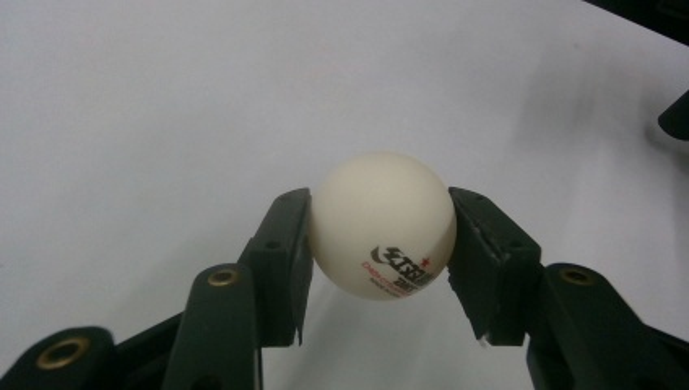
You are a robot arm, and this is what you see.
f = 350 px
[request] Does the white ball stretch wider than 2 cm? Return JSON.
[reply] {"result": true}
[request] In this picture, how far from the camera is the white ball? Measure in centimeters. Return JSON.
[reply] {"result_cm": 6.9}
